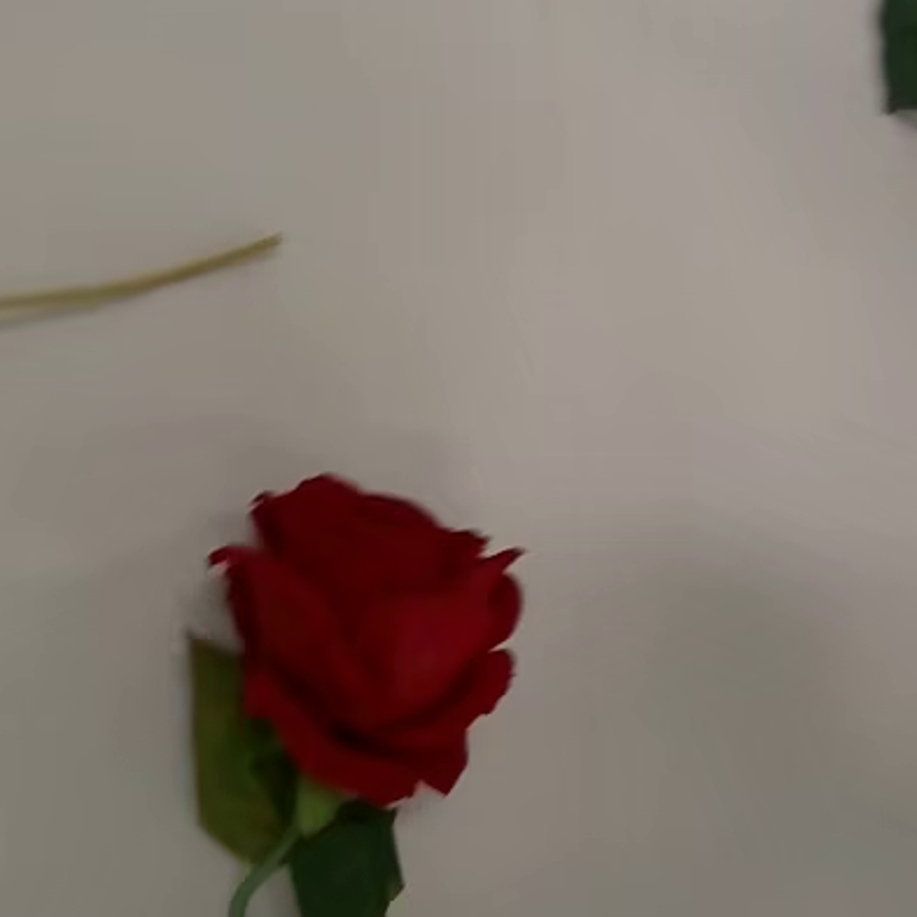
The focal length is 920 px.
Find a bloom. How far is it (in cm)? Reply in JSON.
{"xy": [379, 649], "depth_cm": 21.9}
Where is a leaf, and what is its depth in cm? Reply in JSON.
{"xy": [344, 887], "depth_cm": 23.8}
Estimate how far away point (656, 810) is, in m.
0.349
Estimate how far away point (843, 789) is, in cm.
41.0
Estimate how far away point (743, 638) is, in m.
0.382
